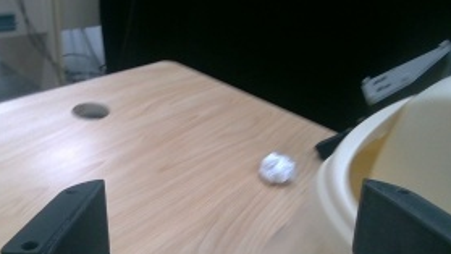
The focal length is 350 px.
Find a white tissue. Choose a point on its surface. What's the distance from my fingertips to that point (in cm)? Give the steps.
Where the fingertips would meet: at (225, 204), depth ~ 11.4 cm
White tissue: at (277, 165), depth ~ 40.4 cm
Ahead = object depth - fingertip depth = 40.4 - 11.4 = 29.0 cm
Right of the fingertips ~ 8.4 cm
Down from the fingertips ~ -2.6 cm
Distance = sqrt(ahead**2 + right**2 + down**2) = sqrt(29.0**2 + 8.4**2 + (-2.6)**2) = 30.3 cm
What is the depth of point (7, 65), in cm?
183.2
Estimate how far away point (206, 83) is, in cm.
61.9
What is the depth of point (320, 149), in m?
0.460
